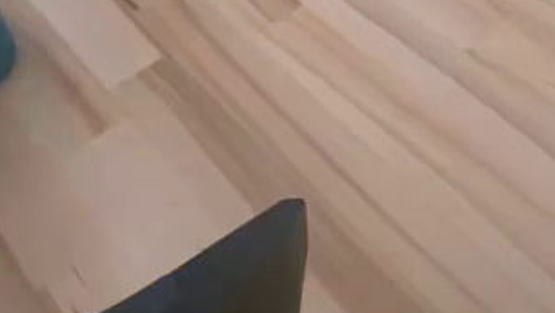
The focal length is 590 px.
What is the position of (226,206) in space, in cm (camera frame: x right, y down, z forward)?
(-2.7, 2.8, 34.9)

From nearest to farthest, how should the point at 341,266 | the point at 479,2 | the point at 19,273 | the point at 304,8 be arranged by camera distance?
the point at 341,266 → the point at 19,273 → the point at 479,2 → the point at 304,8

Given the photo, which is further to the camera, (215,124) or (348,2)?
(348,2)

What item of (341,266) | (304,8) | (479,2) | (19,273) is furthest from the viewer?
(304,8)

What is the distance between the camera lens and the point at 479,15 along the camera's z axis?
383 mm

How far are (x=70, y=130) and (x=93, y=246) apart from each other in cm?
8.5

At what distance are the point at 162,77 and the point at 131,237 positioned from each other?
11.2cm

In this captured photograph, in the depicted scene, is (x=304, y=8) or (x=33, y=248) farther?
(x=304, y=8)

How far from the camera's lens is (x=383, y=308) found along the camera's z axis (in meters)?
0.30

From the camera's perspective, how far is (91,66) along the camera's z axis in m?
0.42

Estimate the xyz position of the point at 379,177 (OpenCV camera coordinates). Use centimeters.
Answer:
(5.9, 1.2, 33.8)

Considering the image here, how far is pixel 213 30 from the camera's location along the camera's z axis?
0.42 m

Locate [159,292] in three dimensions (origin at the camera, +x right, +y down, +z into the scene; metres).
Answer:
(-0.013, 0.016, 0.074)

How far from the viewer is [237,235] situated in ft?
0.30

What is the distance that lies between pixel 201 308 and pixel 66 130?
35.3 cm

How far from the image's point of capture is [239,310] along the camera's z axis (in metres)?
0.07

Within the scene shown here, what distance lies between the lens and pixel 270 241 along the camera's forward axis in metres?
0.09

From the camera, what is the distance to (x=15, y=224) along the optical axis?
0.37 meters

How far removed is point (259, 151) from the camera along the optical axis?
36.2cm

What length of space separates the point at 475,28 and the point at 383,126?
0.328 ft

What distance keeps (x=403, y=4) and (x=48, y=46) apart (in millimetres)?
248

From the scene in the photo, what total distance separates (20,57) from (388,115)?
0.847 ft
